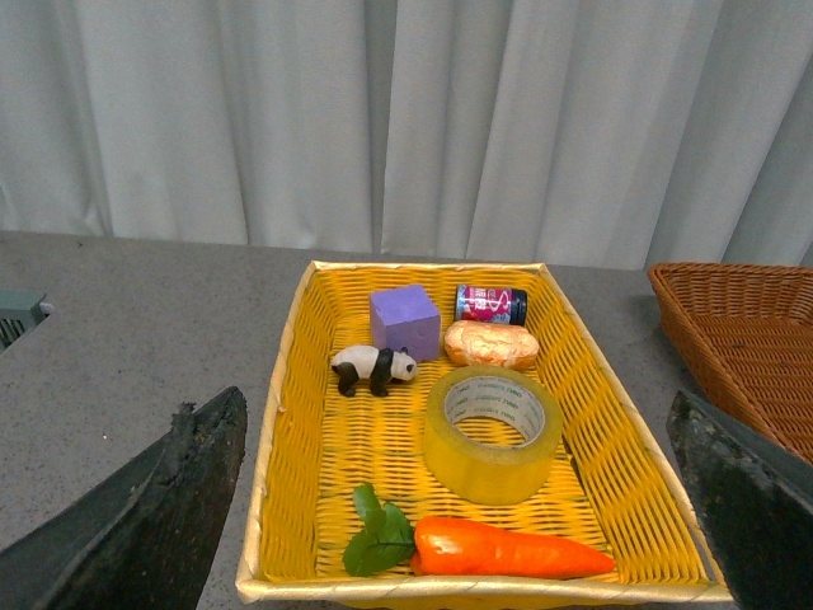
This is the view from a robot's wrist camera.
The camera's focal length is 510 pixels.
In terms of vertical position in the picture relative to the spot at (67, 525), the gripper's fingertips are further up.
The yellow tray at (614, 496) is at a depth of 37.7 cm.
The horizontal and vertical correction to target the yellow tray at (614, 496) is 14.5 cm to the right and 24.0 cm down.
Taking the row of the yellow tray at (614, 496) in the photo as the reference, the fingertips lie above it.
